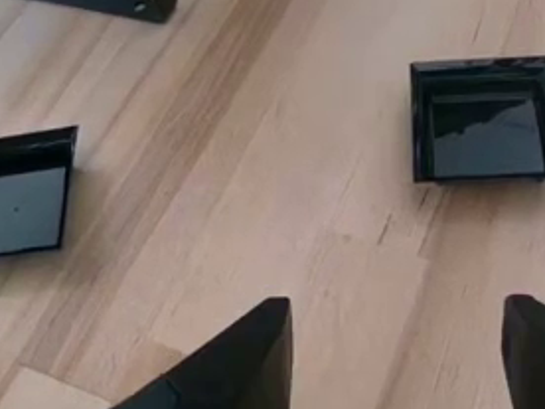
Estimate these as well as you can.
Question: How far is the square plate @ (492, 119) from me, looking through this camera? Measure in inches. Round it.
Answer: The estimated depth of the square plate @ (492, 119) from the camera is 10 in.

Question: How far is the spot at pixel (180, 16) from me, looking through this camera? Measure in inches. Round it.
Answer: The estimated depth of the spot at pixel (180, 16) from the camera is 14 in.

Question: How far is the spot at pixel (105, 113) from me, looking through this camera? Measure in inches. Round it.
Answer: The estimated depth of the spot at pixel (105, 113) from the camera is 13 in.

